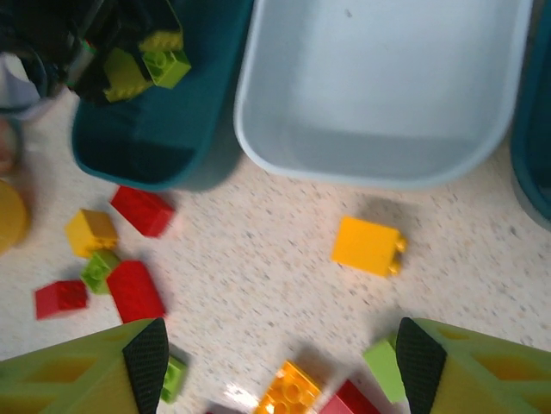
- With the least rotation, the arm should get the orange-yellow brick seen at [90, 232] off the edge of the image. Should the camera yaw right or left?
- right
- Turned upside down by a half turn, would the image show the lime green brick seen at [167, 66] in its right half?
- yes
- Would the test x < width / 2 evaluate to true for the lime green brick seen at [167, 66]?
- yes
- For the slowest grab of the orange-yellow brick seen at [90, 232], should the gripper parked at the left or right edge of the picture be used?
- right
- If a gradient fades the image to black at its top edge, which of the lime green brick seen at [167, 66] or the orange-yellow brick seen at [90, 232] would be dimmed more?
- the lime green brick
